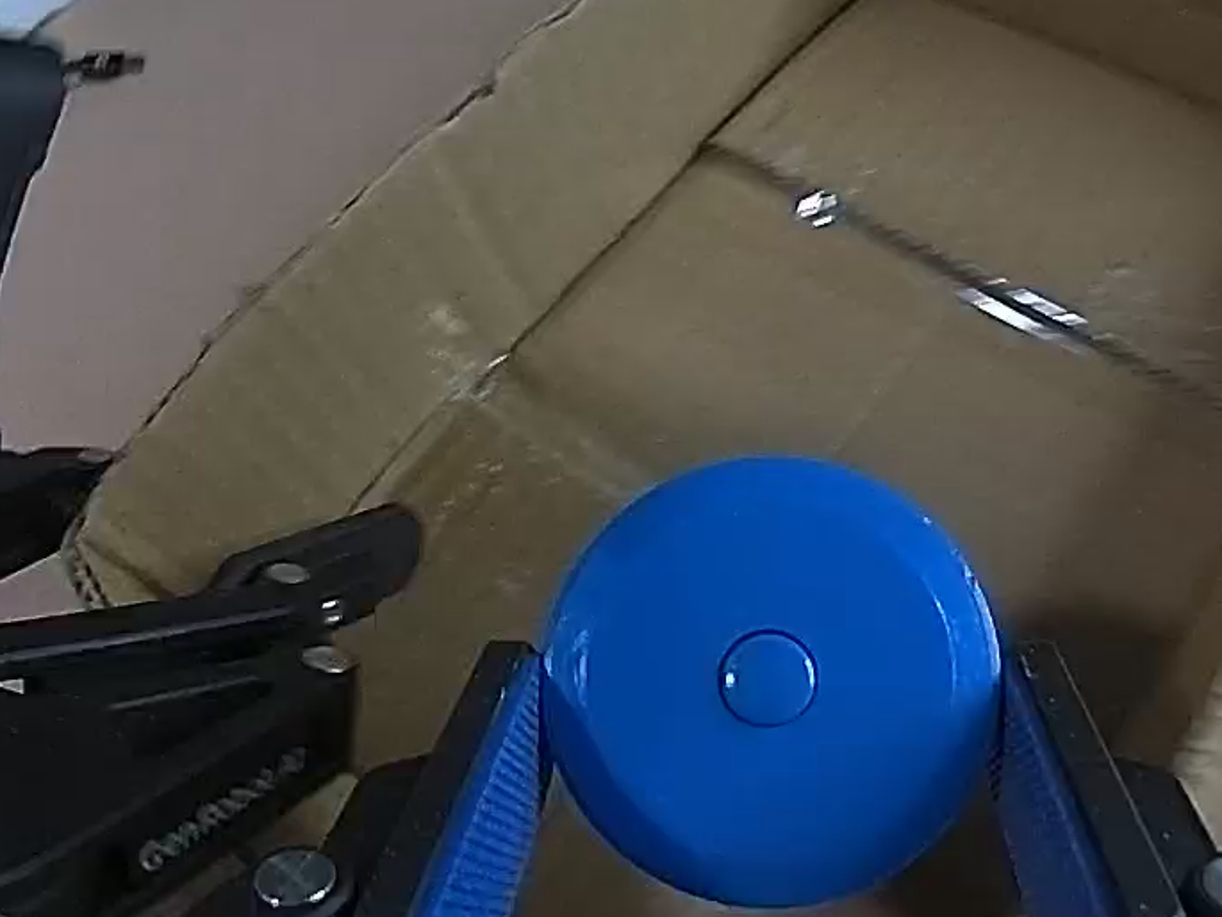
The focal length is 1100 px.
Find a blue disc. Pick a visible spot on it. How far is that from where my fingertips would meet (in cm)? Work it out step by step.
Where the fingertips would meet: at (774, 688), depth ≈ 12.9 cm
Blue disc: at (764, 655), depth ≈ 11.0 cm
Forward = object depth - fingertip depth = 11.0 - 12.9 = -1.9 cm
Right of the fingertips ≈ -0.1 cm
Down from the fingertips ≈ -0.9 cm
Distance = √(forward² + right² + down²) = √((-1.9)² + (-0.1)² + (-0.9)²) = 2.1 cm
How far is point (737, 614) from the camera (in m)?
0.111
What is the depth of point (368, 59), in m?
0.321
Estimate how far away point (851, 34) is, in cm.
28.3
